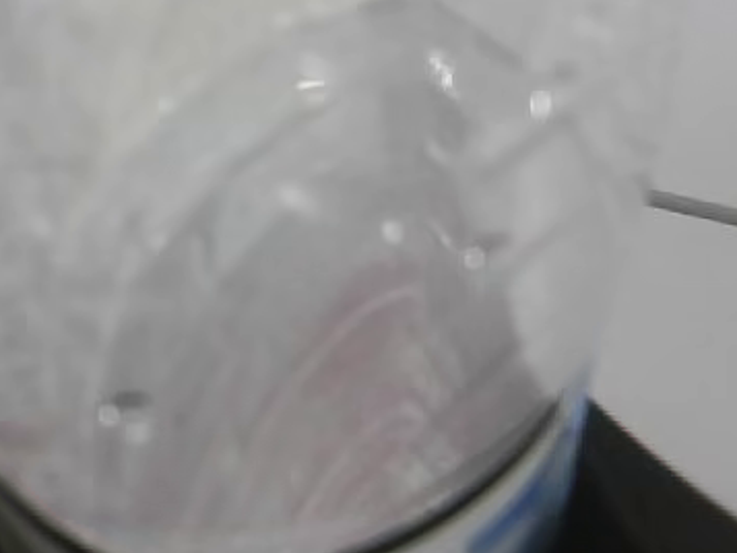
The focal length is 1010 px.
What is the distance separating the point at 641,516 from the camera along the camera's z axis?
0.08 metres

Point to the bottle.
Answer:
(294, 242)

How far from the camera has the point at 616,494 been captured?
87 millimetres

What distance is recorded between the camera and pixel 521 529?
0.333 ft

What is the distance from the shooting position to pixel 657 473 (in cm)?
9.1

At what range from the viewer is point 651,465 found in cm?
9.2

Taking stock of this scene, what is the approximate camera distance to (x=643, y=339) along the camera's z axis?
36.3 centimetres

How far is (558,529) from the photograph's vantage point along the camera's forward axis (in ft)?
0.30

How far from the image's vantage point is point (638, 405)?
0.36 metres
